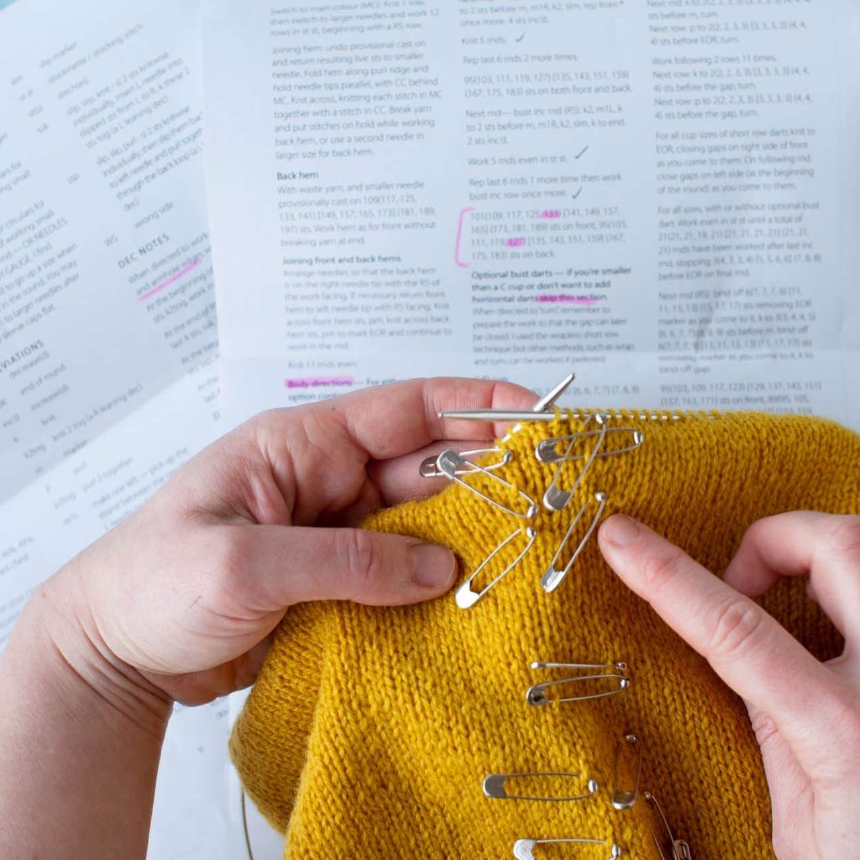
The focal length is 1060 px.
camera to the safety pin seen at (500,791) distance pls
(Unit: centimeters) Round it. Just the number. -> 34
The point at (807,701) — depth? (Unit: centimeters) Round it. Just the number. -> 30
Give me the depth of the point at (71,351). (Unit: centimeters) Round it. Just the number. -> 48
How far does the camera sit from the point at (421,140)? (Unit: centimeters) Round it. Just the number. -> 47
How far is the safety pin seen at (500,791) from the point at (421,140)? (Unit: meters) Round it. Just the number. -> 0.28
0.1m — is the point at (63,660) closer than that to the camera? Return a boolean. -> false
